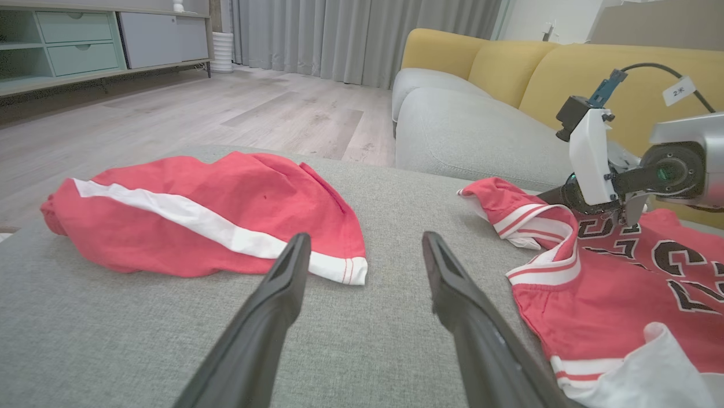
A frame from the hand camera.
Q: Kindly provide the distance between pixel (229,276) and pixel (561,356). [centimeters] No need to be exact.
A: The distance of pixel (229,276) from pixel (561,356) is about 24 cm.
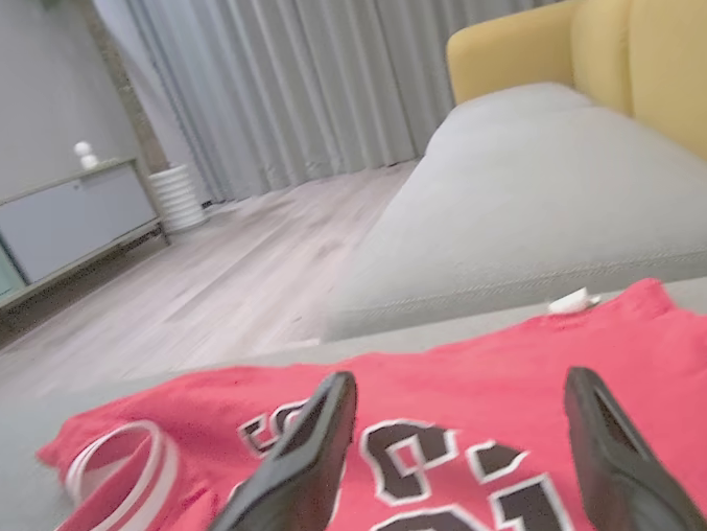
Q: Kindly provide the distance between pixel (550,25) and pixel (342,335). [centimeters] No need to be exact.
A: The distance of pixel (550,25) from pixel (342,335) is about 231 cm.
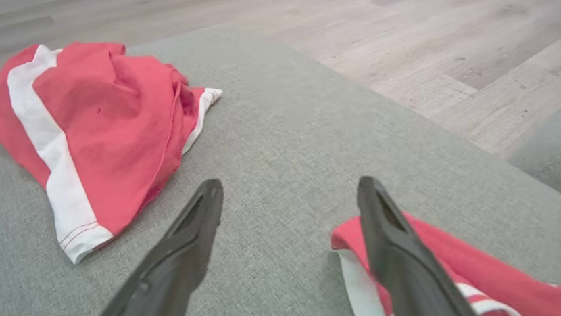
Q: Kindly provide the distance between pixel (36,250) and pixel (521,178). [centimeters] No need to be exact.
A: The distance of pixel (36,250) from pixel (521,178) is about 34 cm.
